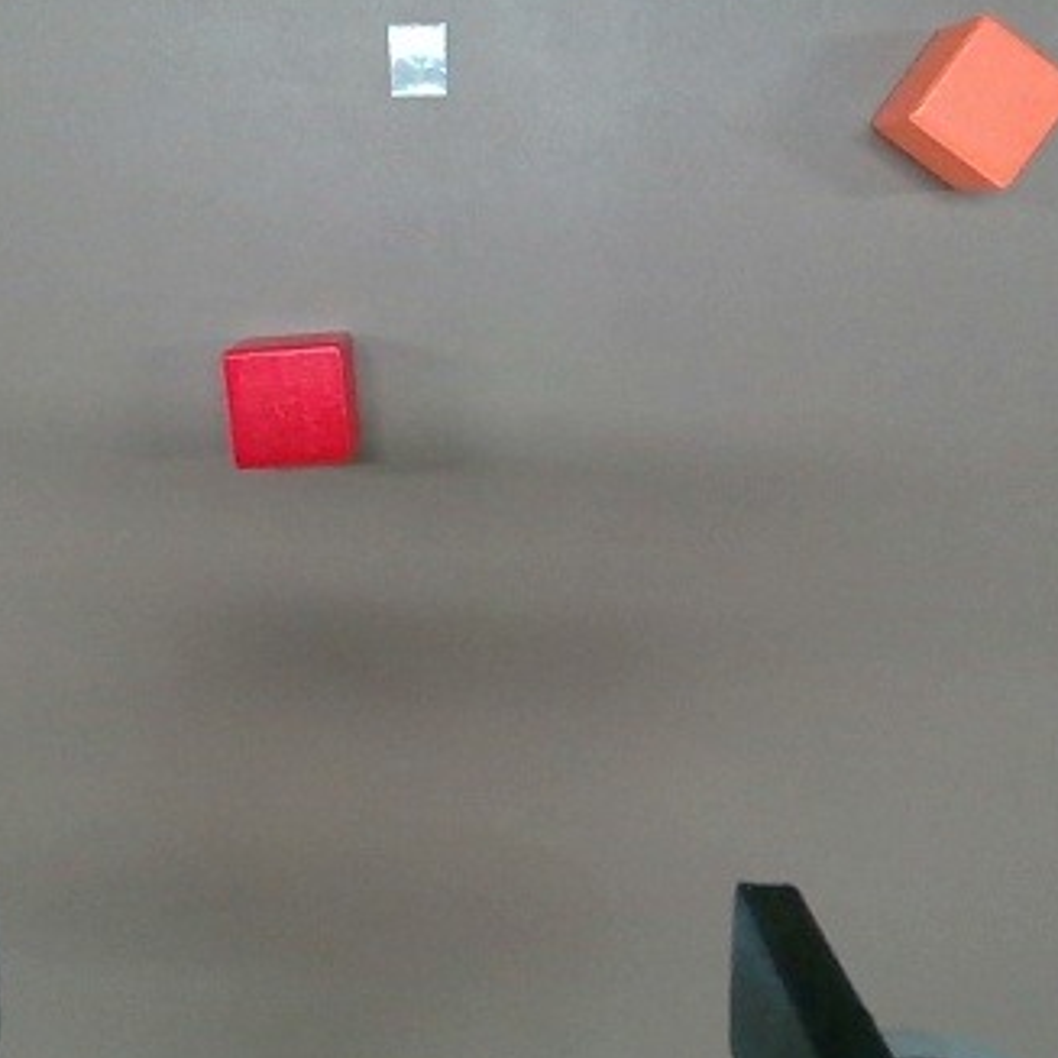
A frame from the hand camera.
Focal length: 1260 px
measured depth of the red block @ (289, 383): 508 mm
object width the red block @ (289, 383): 52 mm
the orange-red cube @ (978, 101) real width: 59 mm
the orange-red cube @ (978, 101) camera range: 484 mm
